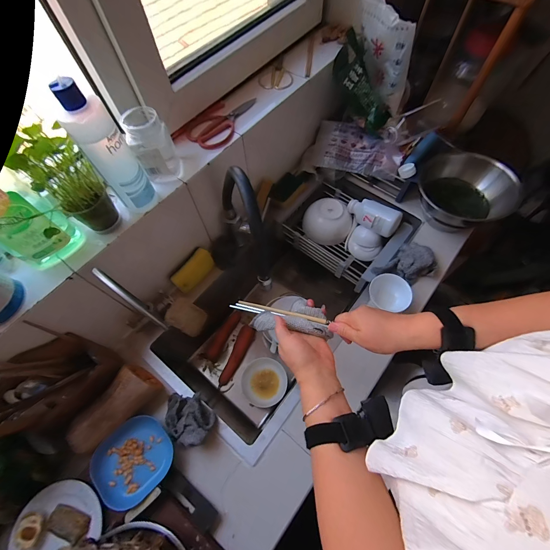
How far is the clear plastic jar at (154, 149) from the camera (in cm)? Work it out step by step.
Edge pixels: (133, 107), (170, 181)
Physical span ≈ 15.5 cm
Apparent span = sqrt((170 - 133)^2 + (181 - 107)^2) = 83 px
Focal length ≈ 280 px
Depth = focal length * physical span / apparent span = 280 * 15.5 / 83 = 52.3 cm
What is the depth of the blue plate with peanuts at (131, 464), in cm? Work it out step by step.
Edge pixels: (165, 429), (98, 496)
Physical span ≈ 17.8 cm
Apparent span = sqrt((165 - 98)^2 + (496 - 429)^2) = 95 px
Depth = focal length * physical span / apparent span = 280 * 17.8 / 95 = 52.5 cm
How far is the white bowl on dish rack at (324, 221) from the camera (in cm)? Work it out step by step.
Edge pixels: (302, 221), (353, 221)
Physical span ≈ 15.5 cm
Apparent span = 353 - 302 = 51 px
Depth = focal length * physical span / apparent span = 280 * 15.5 / 51 = 85.1 cm
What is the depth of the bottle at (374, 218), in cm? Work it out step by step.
Edge pixels: (347, 205), (399, 226)
Physical span ≈ 15.8 cm
Apparent span = sqrt((399 - 347)^2 + (226 - 205)^2) = 56 px
Depth = focal length * physical span / apparent span = 280 * 15.8 / 56 = 79.0 cm
